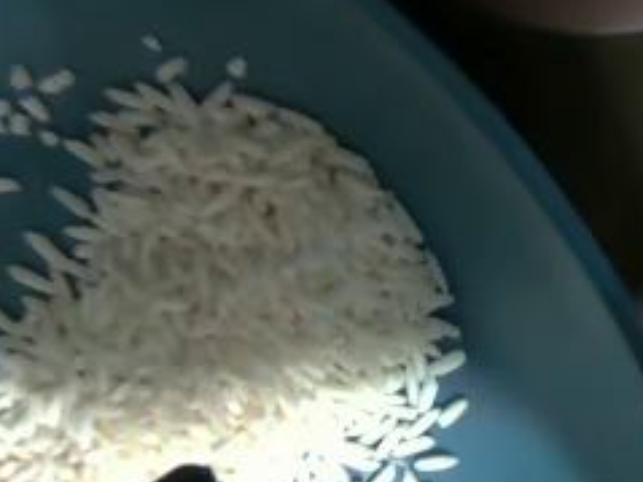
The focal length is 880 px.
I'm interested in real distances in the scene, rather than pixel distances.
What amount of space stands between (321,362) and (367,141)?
0.105 ft

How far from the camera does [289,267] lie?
0.398 ft

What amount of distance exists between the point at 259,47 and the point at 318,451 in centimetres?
5.7

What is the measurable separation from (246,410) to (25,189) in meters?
0.042

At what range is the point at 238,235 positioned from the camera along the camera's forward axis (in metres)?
0.122

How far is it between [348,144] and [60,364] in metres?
0.052

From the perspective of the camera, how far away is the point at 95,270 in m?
0.130

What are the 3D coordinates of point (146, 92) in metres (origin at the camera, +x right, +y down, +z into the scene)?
(-0.022, -0.019, 0.121)

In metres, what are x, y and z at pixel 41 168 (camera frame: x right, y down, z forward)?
(-0.036, -0.010, 0.128)

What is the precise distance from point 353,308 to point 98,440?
0.042 meters

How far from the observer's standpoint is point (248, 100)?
0.117 m

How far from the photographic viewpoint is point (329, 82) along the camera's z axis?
0.361 feet

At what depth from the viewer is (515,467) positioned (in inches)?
4.79

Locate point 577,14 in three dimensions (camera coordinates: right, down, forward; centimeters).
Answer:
(3.2, -2.8, 10.4)

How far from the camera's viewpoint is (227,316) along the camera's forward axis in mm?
126

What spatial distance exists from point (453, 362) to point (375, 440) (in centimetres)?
1.7

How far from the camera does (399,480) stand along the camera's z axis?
129mm

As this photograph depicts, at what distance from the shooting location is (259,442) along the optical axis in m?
0.130
